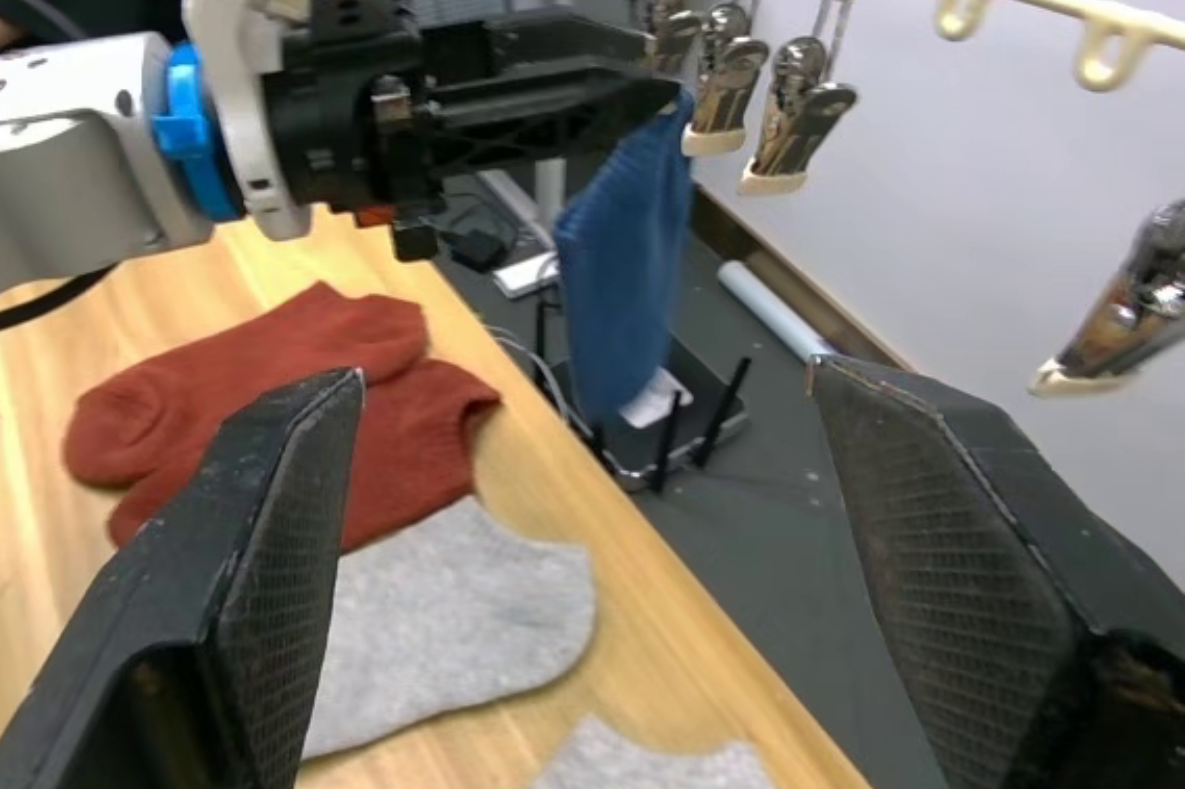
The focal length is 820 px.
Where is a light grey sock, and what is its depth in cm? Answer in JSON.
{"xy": [461, 611], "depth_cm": 32.9}
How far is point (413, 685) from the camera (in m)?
0.308
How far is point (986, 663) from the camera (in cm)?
6.9
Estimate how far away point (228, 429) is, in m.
0.081
